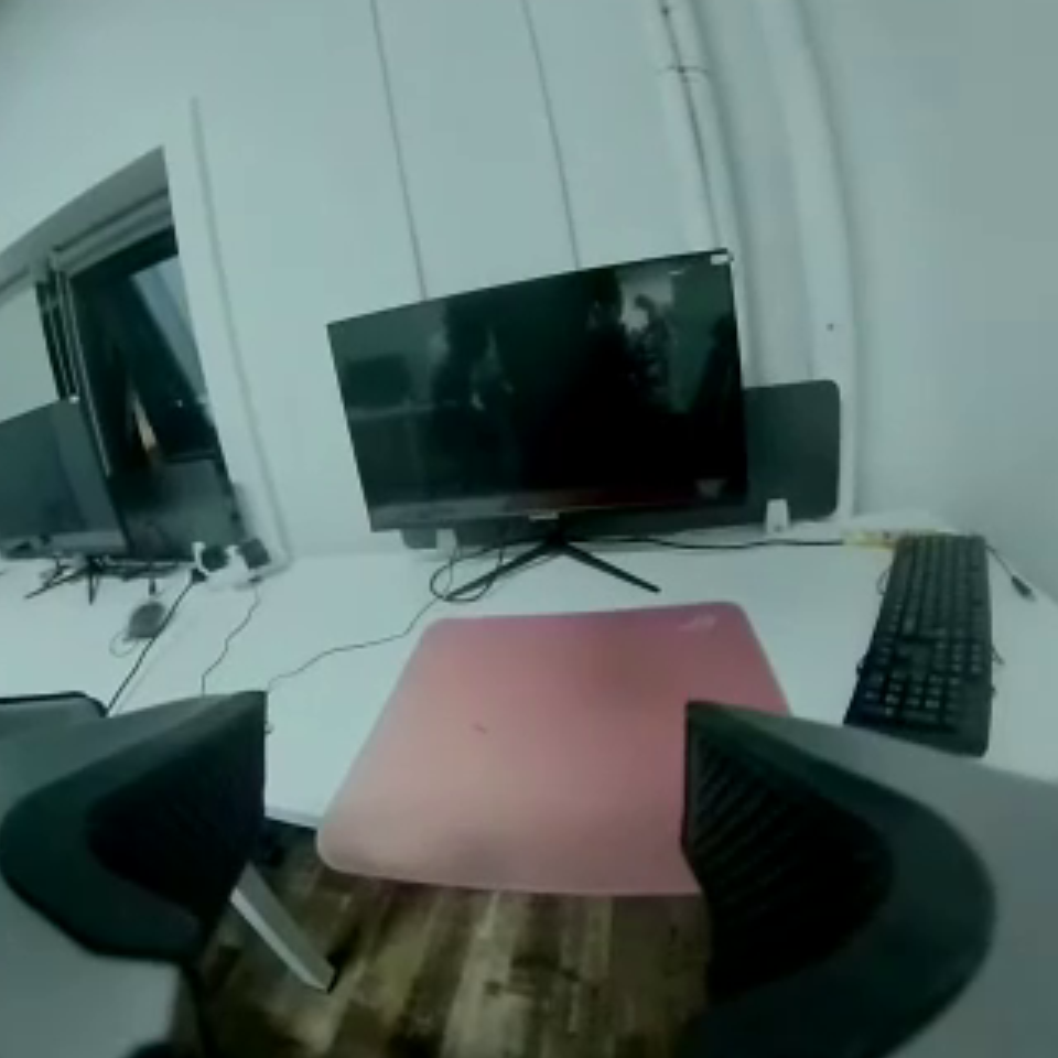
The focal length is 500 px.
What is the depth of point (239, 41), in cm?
89.4
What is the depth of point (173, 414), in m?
1.487
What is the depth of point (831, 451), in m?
0.745
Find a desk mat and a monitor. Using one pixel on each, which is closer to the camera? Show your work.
Desk mat: pixel (557, 748), depth ≈ 46.1 cm
Monitor: pixel (550, 398), depth ≈ 73.3 cm
Comparison: 46.1 < 73.3
Answer: desk mat
